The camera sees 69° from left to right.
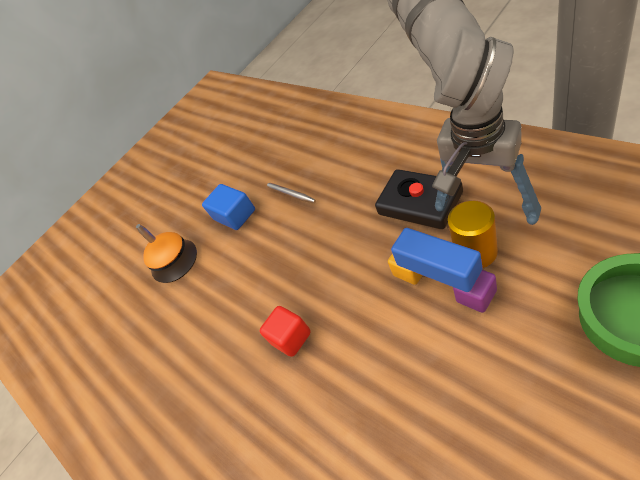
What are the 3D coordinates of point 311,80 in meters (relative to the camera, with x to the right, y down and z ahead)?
(-0.049, -0.927, 2.713)

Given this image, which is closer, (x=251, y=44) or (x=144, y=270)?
(x=144, y=270)

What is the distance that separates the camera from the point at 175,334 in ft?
3.00

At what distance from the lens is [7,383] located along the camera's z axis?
38.96 inches

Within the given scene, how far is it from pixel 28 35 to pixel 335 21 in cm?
175.7

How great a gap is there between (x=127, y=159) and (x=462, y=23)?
3.607 feet

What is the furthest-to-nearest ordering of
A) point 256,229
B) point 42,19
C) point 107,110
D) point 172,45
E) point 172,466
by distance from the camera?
point 172,45 > point 107,110 > point 42,19 > point 256,229 > point 172,466

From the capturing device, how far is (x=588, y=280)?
2.155 ft

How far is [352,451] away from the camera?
674 mm

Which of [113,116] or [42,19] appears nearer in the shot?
[42,19]

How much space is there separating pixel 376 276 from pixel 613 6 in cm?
73.6

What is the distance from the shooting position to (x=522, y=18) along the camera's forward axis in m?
2.39

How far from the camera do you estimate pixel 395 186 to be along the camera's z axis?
35.40 inches

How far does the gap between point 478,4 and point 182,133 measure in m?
2.05

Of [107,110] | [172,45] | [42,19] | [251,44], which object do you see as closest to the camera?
[42,19]

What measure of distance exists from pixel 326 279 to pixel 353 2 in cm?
277.3

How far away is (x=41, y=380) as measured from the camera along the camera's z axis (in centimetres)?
96.2

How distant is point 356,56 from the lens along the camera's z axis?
270.2 centimetres

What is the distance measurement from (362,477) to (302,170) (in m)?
0.65

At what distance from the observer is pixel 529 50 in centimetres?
223.1

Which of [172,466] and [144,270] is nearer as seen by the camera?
[172,466]

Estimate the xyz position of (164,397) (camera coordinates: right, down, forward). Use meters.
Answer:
(-0.279, 0.282, 0.836)

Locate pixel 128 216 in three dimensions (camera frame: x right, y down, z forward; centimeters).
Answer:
(-49.0, -6.0, 119.4)
